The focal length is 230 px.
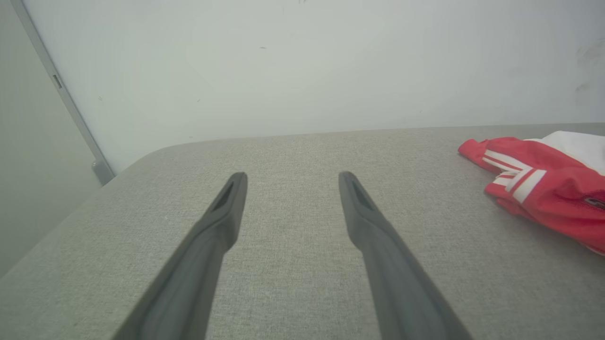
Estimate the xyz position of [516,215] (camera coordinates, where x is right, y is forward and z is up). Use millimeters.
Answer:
(231, 236, -56)

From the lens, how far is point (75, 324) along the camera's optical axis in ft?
0.628

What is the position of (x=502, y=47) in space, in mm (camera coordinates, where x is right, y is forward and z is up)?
(503, 547, 288)

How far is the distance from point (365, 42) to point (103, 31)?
676 mm

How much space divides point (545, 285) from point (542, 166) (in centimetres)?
12.2

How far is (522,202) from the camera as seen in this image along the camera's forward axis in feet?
0.641

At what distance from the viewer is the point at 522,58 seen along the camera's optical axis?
21.83 inches

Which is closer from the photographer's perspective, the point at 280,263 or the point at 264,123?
the point at 280,263

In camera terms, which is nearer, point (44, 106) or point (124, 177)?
point (124, 177)

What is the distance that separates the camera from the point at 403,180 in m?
0.303

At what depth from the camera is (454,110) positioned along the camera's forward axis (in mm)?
636

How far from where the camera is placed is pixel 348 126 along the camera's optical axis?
2.222 ft

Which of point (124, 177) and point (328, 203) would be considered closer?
point (328, 203)

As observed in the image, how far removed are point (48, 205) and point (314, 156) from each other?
30.03 inches

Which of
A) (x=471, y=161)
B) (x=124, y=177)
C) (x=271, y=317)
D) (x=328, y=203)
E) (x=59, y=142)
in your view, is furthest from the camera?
(x=59, y=142)

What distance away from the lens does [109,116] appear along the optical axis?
2.319 ft

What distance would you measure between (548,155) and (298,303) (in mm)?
294

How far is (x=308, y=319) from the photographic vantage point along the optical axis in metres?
0.180

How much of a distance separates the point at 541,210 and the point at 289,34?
56.8 cm

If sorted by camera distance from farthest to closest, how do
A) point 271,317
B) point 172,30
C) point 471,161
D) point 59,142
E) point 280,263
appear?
point 59,142 > point 172,30 > point 471,161 > point 280,263 > point 271,317

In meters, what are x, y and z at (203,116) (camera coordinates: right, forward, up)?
(-0.291, 0.689, 0.139)

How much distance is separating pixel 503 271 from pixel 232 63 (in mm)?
652

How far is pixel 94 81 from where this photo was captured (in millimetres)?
648
